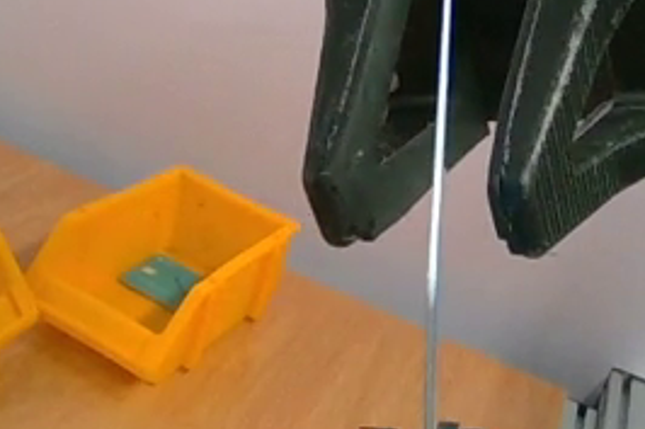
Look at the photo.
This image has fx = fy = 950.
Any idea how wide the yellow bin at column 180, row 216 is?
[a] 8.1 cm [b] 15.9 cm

[b] 15.9 cm

